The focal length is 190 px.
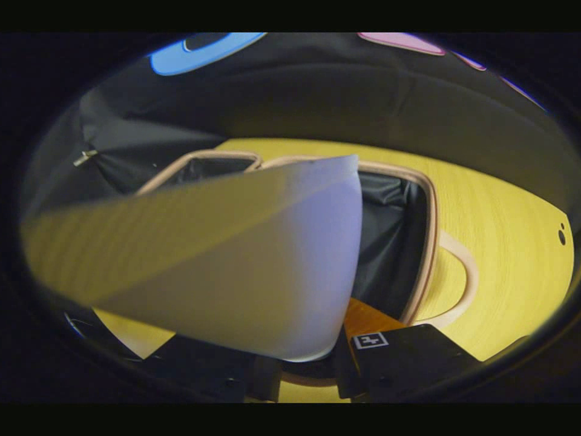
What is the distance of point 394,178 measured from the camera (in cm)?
19.7

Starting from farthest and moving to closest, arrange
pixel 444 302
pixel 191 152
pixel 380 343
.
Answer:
pixel 191 152, pixel 444 302, pixel 380 343

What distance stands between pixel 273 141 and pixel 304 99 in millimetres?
187

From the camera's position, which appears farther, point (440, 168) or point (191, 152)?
point (191, 152)

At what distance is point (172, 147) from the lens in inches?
15.62

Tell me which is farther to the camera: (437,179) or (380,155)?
(380,155)

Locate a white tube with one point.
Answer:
[229,260]

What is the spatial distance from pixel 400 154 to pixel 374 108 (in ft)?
0.45

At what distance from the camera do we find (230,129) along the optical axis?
42.8 centimetres

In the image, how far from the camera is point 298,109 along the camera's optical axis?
1.031 ft

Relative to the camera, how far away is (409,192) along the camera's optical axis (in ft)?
0.63

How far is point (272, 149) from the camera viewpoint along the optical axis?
0.42m

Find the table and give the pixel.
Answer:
(508, 230)

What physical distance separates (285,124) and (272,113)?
0.05 meters

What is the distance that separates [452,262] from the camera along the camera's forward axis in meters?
0.16

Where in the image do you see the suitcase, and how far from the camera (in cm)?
(432,230), 13.1 cm

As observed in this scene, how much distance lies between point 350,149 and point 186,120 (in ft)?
1.36

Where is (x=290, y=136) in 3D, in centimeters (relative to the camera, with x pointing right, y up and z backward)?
(-0.4, 23.4, -41.9)

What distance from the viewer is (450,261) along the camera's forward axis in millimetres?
158

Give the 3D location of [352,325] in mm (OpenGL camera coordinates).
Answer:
(35, -70, -83)
